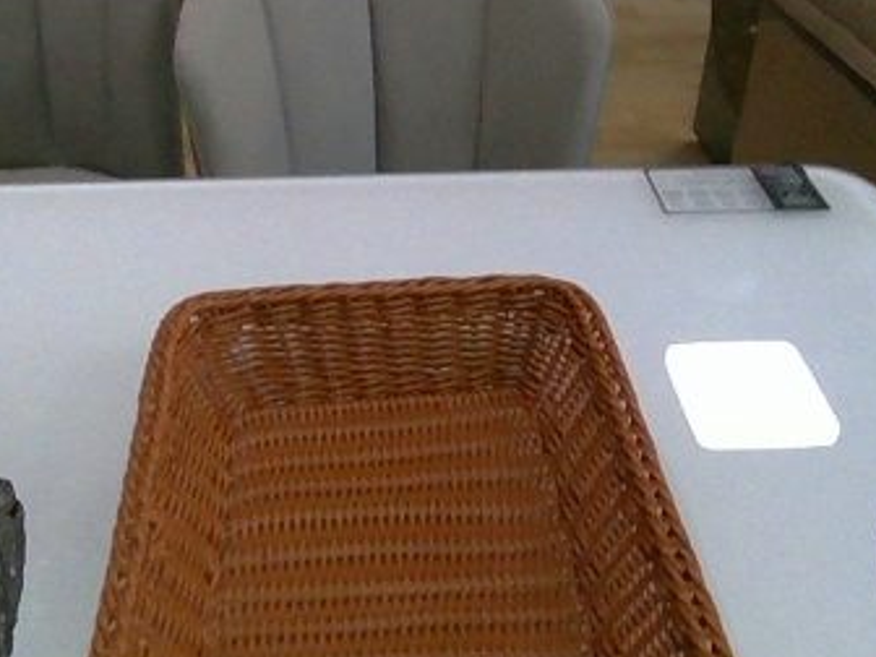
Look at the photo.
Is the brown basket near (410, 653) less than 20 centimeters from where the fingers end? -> No
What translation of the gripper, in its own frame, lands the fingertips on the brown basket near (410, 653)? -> Right 1.0 centimeters, down 30.5 centimeters, forward 24.1 centimeters
